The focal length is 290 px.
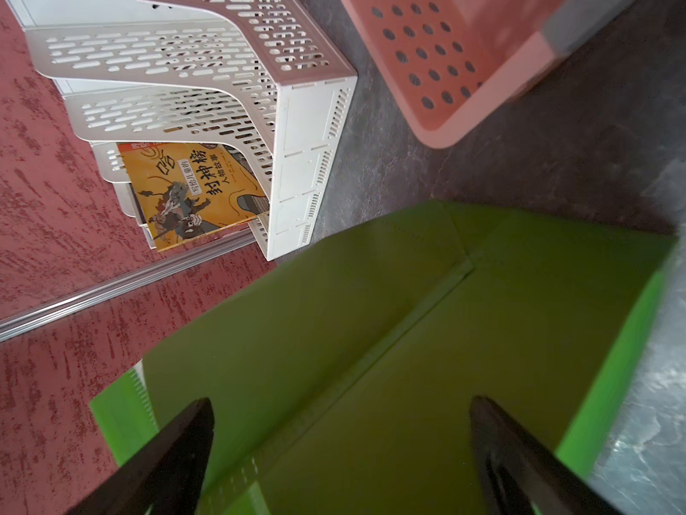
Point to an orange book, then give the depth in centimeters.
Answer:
[193, 196], 38.1 centimeters

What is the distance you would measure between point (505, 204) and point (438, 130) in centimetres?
10.7

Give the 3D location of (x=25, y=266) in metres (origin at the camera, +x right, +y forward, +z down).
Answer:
(-0.633, 0.557, 0.017)

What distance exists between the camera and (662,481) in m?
0.198

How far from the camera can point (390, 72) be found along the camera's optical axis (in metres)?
0.156

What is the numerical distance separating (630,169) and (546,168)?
0.040m

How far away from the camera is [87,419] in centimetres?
62.3

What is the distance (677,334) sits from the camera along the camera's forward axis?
0.165 meters

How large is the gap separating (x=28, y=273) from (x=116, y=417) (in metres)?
0.689

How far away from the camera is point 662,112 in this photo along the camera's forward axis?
0.456 ft

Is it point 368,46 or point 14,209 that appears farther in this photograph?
point 14,209

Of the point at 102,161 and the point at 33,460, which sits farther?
the point at 33,460

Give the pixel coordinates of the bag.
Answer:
[375, 334]

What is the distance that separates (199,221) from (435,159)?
296mm

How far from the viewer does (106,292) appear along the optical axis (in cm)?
72.2

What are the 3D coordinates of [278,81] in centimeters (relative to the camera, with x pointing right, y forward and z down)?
(-5.9, 25.6, -14.7)

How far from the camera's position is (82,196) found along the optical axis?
1.670 ft

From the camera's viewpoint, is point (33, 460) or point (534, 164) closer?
point (534, 164)

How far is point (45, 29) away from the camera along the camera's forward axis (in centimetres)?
31.5
